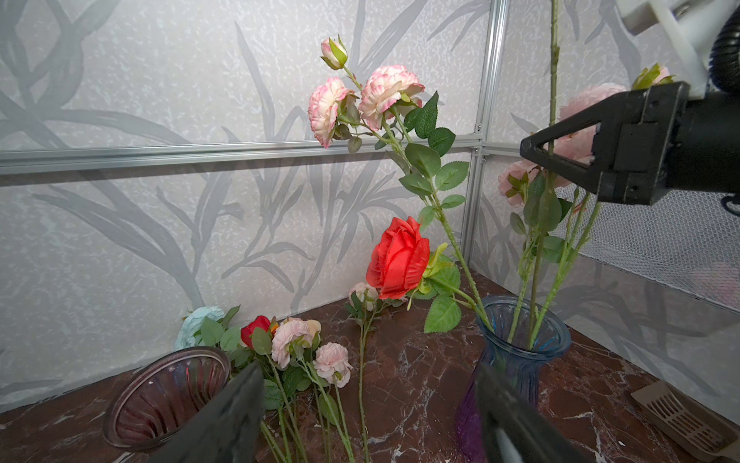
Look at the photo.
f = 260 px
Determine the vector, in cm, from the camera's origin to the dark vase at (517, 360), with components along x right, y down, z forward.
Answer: [16.7, 13.6, 29.0]
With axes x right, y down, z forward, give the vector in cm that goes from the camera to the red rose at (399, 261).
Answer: [2.9, 2.8, 24.9]
